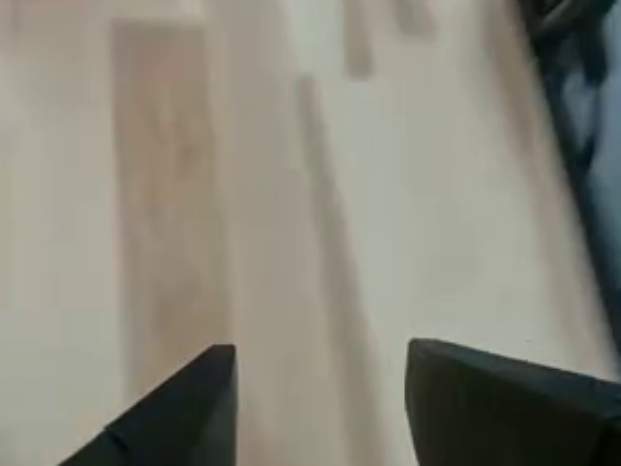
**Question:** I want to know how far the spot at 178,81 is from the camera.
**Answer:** 13.1 inches

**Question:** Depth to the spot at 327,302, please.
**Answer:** 12.5 inches

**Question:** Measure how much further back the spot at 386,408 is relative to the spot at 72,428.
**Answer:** 2.0 inches

